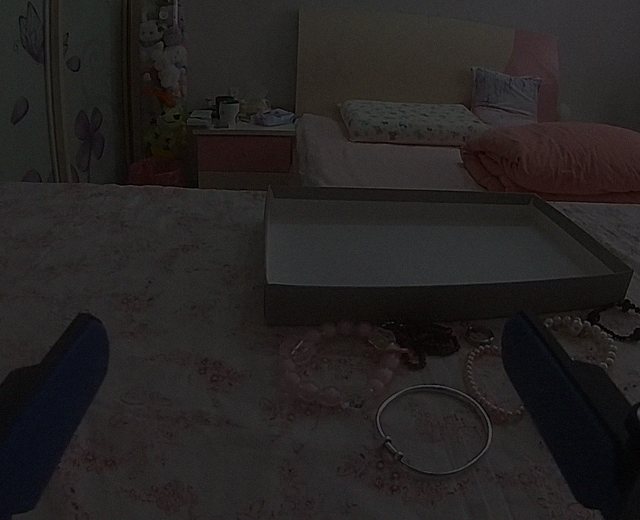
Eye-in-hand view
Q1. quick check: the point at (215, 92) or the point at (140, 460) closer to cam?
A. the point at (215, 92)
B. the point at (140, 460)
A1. B.

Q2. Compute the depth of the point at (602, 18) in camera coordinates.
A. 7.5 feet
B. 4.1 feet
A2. A.

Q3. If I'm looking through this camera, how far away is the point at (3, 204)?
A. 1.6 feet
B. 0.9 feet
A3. A.

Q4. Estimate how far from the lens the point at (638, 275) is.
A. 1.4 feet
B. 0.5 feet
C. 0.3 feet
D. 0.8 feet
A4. A.

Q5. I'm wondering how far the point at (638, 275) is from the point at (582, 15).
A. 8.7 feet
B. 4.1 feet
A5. A.

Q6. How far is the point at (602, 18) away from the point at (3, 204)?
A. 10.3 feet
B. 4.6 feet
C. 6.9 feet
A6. A.

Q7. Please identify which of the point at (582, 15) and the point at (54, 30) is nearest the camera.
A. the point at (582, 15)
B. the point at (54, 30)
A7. B.

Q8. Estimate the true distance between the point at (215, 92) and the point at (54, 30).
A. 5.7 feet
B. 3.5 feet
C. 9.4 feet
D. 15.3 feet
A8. B.

